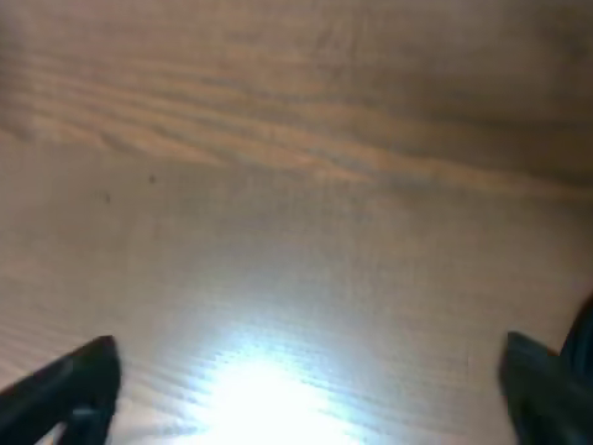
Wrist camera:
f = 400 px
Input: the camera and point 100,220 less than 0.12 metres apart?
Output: no
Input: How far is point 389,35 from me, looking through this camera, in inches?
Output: 10.5 inches
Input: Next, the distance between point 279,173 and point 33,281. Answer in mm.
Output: 206 millimetres
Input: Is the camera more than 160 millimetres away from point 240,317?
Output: yes
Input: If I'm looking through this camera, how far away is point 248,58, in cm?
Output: 28.6 centimetres
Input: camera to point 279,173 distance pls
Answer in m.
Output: 0.275 metres
